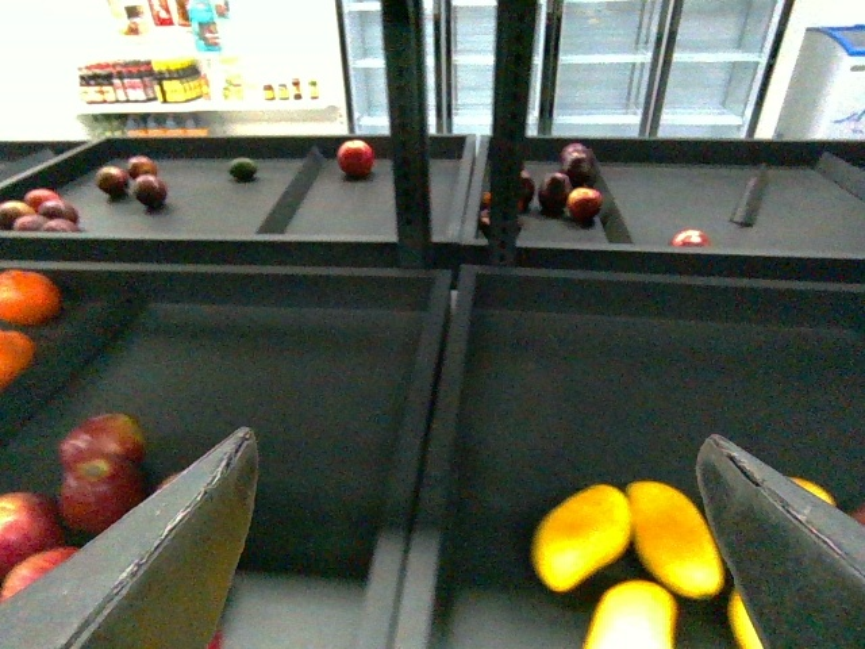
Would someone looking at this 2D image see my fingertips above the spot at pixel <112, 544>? Yes
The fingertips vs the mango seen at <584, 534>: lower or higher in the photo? Higher
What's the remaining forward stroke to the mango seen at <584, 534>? Roughly 24.1 centimetres
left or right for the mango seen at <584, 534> Right
